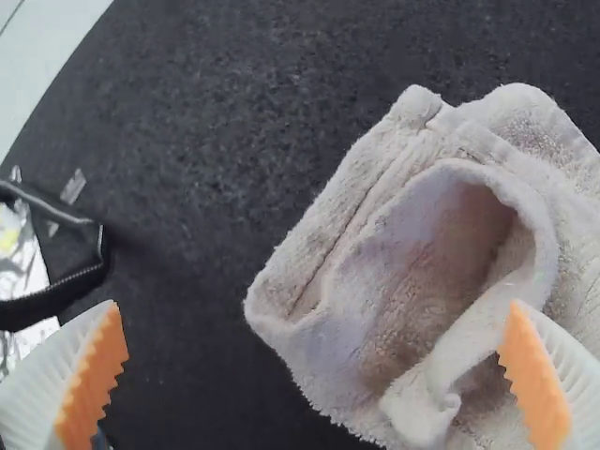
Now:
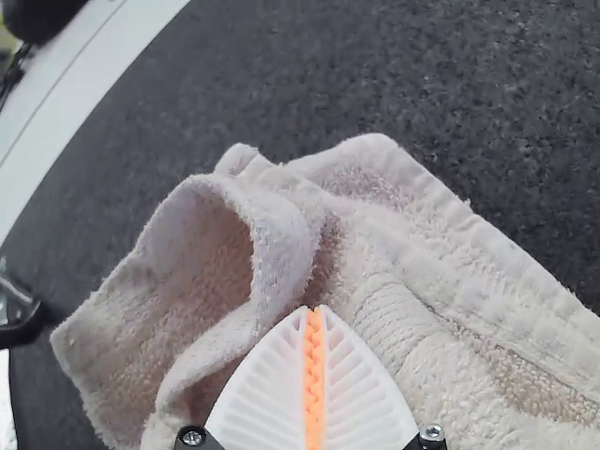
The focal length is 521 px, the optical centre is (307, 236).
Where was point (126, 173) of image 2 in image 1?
[187, 74]
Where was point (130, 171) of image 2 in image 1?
[194, 71]
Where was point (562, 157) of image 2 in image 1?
out of view
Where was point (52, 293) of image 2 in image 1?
[101, 210]
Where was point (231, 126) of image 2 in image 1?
[330, 34]
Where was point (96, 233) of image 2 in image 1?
[157, 141]
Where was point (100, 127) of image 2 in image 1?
[132, 20]
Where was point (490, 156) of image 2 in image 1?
out of view
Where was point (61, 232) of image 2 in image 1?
[100, 138]
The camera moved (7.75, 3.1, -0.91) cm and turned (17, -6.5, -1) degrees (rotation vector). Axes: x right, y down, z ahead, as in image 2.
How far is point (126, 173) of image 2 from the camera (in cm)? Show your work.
Match in image 1: (187, 74)
Lens distortion: too large to triangulate
Depth ≈ 30.0 cm
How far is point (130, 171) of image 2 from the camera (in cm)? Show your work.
Match in image 1: (194, 71)
Lens distortion: too large to triangulate
Depth ≈ 29.8 cm
